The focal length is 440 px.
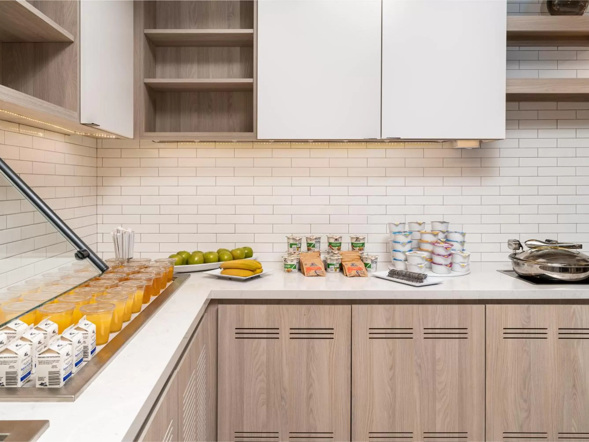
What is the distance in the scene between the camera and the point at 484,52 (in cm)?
250

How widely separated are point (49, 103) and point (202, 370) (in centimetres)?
128

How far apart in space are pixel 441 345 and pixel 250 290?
1.03 m

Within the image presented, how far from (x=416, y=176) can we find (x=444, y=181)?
7.6 inches

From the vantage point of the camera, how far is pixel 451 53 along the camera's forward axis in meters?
2.49

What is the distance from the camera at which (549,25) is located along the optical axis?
2.61m

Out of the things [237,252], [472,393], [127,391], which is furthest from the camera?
[237,252]

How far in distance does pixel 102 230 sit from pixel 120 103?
1008 millimetres

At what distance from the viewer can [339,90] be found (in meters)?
2.51

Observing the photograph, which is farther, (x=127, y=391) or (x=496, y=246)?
(x=496, y=246)

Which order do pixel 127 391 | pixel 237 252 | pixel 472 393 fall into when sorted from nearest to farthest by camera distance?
pixel 127 391, pixel 472 393, pixel 237 252

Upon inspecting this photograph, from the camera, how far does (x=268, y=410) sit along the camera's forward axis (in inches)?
91.1

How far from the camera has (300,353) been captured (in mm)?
2301

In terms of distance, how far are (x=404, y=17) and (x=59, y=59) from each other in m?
1.80

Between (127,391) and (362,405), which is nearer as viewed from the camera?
(127,391)

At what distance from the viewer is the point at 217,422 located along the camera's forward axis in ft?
7.60

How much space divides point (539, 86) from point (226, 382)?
249 centimetres

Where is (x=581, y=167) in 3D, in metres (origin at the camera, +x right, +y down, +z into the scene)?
(1.92, -0.36, 2.94)

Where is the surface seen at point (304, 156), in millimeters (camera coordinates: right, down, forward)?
(67, -432, 2961)

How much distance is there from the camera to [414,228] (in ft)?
9.19

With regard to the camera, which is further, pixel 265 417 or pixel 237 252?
pixel 237 252

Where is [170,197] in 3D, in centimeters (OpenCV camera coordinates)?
(-84, -16, 297)

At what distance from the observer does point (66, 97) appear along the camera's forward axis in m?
1.86
